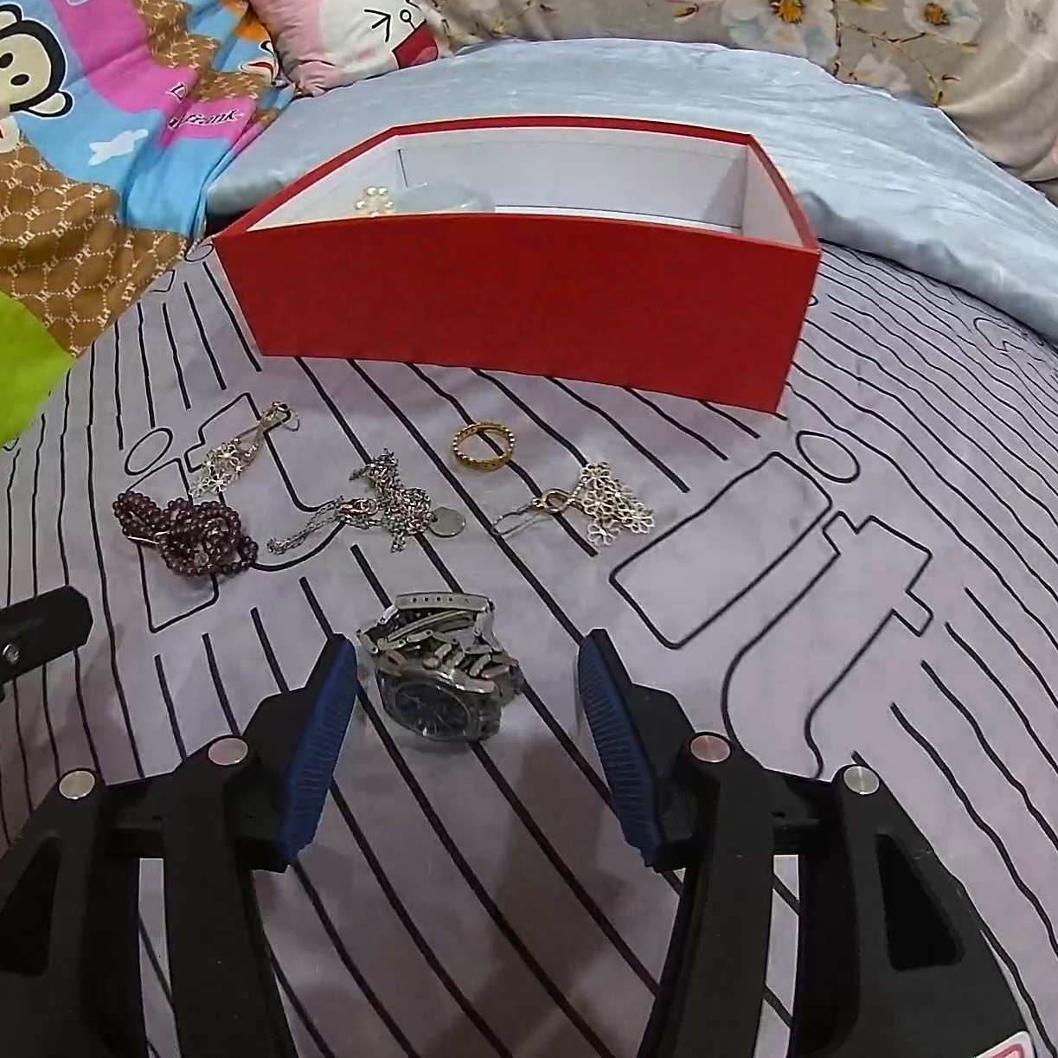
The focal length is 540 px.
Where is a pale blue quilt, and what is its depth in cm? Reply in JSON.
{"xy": [635, 80], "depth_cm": 48.9}
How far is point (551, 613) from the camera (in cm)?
14.1
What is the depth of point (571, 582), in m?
0.145
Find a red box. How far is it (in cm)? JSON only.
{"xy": [525, 314], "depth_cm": 17.6}
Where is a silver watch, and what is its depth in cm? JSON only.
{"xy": [441, 667], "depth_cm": 12.3}
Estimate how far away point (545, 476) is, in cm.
16.7
